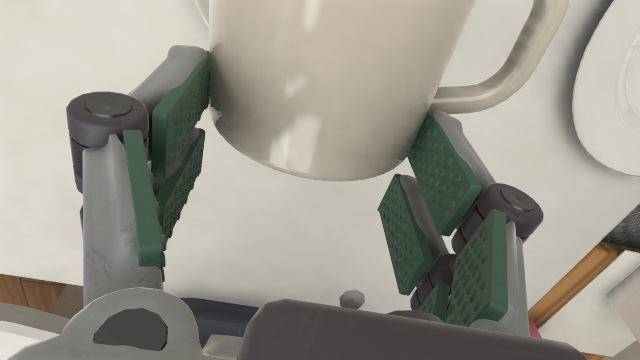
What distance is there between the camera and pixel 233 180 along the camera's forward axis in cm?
40.6

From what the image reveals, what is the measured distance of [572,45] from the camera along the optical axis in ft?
1.063

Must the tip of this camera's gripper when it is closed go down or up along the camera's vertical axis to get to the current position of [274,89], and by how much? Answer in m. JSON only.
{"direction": "up", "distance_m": 0.018}

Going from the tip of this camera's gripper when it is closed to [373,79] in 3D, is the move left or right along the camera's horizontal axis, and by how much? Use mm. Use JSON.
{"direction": "right", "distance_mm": 19}

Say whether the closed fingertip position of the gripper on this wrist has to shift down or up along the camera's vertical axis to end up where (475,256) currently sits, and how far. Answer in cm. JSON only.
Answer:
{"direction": "down", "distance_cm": 2.6}

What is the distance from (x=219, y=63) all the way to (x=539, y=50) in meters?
0.109

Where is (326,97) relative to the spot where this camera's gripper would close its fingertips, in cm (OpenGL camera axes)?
(0.6, 1.5, 3.4)

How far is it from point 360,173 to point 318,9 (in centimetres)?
5.2

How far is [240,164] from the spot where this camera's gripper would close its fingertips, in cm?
26.9

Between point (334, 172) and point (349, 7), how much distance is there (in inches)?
1.92

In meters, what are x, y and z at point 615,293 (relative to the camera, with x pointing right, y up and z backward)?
(0.651, -0.250, -0.832)

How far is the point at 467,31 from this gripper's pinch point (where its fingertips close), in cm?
25.0

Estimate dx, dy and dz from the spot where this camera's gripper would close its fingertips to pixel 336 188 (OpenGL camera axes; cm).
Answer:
(2.3, -1.7, -27.9)

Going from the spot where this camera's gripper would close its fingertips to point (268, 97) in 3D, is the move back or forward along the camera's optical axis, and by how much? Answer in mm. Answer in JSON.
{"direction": "back", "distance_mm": 30}

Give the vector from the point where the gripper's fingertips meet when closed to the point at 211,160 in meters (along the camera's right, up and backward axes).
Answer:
(-0.107, 0.013, -0.254)

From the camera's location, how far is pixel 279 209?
432mm

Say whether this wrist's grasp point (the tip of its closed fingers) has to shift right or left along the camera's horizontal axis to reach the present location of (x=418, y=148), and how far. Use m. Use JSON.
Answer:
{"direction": "right", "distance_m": 0.041}

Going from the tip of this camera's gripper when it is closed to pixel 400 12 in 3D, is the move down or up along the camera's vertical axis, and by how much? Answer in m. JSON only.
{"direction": "up", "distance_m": 0.033}

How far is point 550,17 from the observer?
0.126 metres

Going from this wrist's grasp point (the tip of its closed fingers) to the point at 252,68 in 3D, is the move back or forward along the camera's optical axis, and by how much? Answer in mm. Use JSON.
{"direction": "back", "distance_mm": 32}
